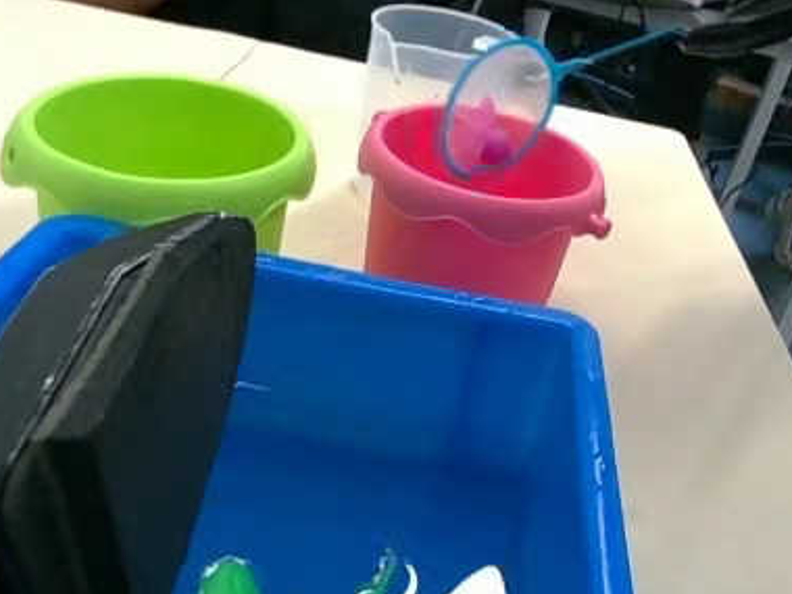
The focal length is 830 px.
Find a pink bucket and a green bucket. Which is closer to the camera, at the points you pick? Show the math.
Pink bucket: at (492, 234), depth ≈ 35.9 cm
Green bucket: at (140, 151), depth ≈ 39.5 cm
Comparison: 35.9 < 39.5
Closer: pink bucket
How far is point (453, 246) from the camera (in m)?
0.369
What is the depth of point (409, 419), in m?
0.300
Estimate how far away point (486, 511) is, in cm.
29.2
